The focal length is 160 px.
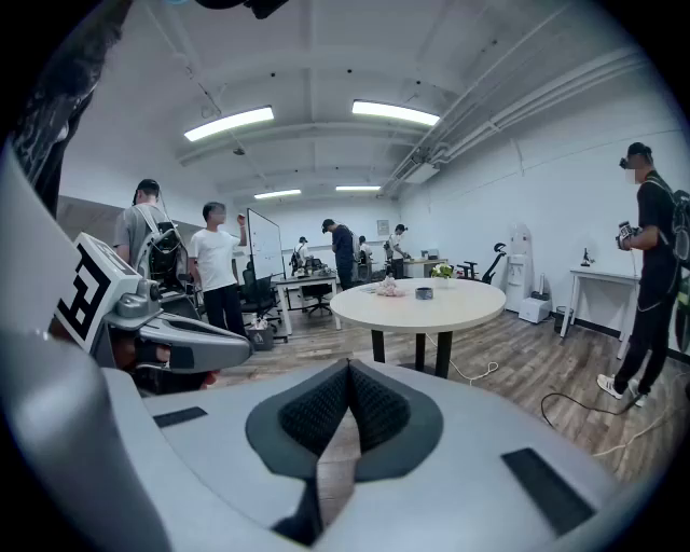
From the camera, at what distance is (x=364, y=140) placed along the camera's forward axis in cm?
294.9

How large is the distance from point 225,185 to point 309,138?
10.187ft

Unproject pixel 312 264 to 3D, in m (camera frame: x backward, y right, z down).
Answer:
(-3.273, -0.734, -0.302)

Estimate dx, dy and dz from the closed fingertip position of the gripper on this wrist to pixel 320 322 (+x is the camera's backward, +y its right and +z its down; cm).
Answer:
(-255.2, -45.0, 67.7)

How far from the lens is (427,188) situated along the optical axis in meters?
4.013

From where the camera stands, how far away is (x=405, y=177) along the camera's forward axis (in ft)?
12.239

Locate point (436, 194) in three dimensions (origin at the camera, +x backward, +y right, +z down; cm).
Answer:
(-372.7, 233.6, -225.5)

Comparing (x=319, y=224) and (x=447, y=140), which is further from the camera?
(x=319, y=224)

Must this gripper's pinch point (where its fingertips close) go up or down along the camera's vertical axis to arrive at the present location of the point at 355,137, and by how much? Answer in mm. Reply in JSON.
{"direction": "up", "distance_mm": 2869}

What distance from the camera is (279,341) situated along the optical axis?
6.818 feet

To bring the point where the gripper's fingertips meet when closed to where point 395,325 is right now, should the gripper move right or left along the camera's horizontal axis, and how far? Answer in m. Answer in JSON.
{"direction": "right", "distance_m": 0.169}

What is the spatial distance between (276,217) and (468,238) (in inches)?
221.68

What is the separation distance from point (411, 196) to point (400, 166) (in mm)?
1843

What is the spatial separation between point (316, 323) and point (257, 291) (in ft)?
3.681

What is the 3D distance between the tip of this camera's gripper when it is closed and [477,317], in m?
0.599

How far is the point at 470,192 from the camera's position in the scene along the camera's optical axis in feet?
8.741

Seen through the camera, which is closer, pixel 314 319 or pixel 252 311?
pixel 252 311

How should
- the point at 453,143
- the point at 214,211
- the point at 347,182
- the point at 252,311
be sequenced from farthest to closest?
the point at 347,182 > the point at 453,143 > the point at 252,311 > the point at 214,211

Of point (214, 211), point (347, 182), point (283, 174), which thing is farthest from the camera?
point (347, 182)

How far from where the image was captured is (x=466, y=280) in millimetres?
1058

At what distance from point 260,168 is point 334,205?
8.804ft

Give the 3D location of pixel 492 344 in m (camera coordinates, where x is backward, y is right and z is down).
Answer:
(-1.344, 1.554, 0.701)

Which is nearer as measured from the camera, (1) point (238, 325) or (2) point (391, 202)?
(1) point (238, 325)

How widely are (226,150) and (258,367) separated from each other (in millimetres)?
3858

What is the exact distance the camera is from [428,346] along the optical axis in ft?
5.306

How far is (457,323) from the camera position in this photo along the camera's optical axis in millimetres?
470

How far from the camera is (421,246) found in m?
4.791
